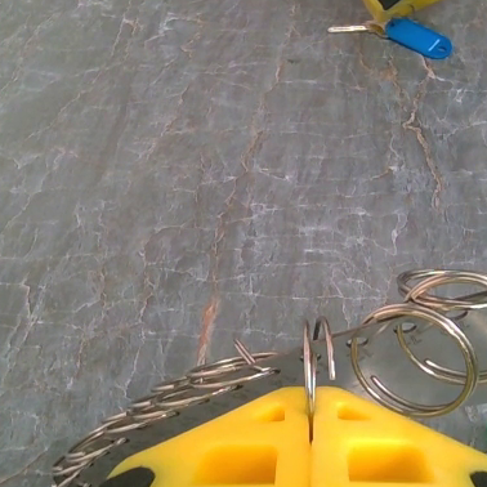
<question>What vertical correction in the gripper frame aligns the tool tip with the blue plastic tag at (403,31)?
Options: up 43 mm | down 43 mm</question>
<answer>up 43 mm</answer>
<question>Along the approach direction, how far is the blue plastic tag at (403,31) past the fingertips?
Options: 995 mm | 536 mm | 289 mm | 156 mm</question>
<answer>289 mm</answer>
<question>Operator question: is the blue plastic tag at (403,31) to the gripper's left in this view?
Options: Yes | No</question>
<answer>No</answer>
